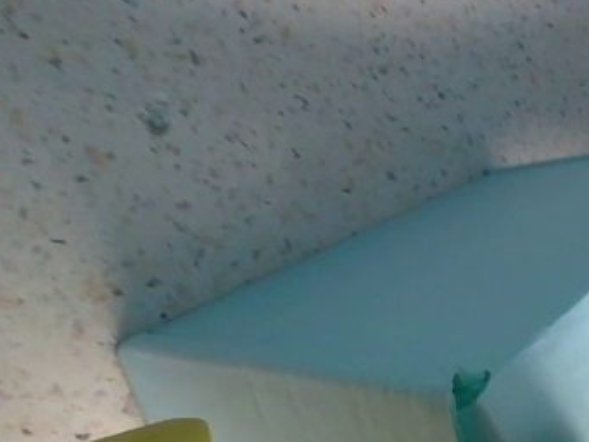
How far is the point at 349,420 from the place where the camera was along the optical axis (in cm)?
10.3

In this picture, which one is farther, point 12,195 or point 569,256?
point 12,195

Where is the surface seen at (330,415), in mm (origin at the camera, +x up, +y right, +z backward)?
(-30, 6, -106)

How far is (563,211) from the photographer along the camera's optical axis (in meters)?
0.16

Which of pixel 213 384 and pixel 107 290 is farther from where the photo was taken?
pixel 107 290

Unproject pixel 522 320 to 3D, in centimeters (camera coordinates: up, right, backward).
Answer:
(-1.6, 3.6, -10.1)

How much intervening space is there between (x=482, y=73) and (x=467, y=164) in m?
0.04

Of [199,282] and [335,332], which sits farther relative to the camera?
[199,282]

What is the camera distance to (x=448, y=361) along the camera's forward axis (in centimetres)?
9.5

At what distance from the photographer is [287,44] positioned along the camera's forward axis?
0.20 m

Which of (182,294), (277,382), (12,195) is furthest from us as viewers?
(182,294)

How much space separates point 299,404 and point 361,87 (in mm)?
128

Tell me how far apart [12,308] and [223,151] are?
2.50 inches

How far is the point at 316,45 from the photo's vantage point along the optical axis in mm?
205

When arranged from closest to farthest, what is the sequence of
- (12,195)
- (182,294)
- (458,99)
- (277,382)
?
(277,382), (12,195), (182,294), (458,99)

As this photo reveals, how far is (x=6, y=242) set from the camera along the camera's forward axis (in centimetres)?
15.2

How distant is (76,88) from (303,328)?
7.9cm

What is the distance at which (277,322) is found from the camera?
5.54 inches

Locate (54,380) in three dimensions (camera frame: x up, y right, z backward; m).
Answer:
(-0.035, -0.052, -0.156)

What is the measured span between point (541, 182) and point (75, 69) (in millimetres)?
133

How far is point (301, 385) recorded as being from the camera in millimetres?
110

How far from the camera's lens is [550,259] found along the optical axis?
126 mm
